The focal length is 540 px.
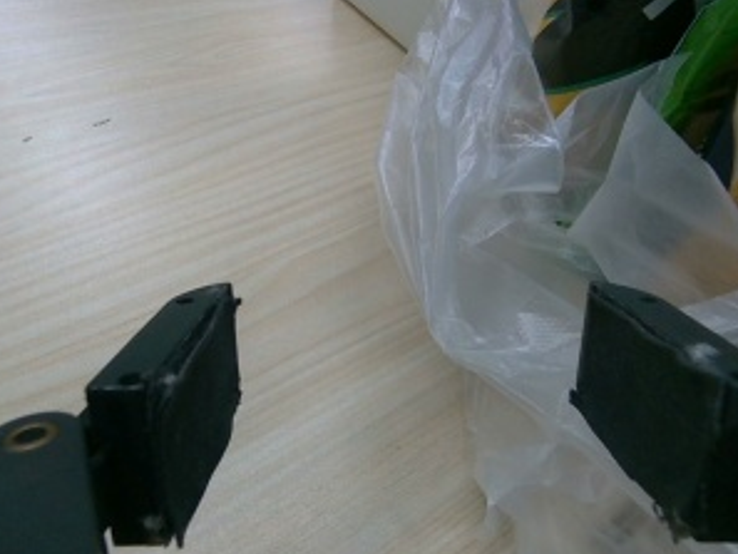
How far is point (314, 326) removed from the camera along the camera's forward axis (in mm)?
199

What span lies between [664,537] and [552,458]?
0.127 feet

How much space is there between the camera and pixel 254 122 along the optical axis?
0.28 metres

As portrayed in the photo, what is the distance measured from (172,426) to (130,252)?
16.0 cm

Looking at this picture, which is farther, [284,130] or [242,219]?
[284,130]

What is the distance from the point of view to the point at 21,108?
0.26 m

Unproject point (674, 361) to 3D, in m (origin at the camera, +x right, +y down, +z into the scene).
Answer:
(0.040, 0.011, 0.071)

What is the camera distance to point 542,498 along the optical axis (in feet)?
0.54

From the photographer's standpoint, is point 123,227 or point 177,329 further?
point 123,227

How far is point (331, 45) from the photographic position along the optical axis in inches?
13.24

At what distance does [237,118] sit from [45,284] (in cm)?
12.7

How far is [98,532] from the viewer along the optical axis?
5.1 centimetres

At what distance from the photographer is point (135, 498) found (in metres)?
0.07

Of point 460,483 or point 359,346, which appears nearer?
point 460,483

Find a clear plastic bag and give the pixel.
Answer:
(488, 204)

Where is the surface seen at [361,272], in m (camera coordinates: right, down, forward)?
(-0.003, -0.002, 0.219)

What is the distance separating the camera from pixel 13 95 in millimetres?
267

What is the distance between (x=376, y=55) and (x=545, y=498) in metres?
0.27
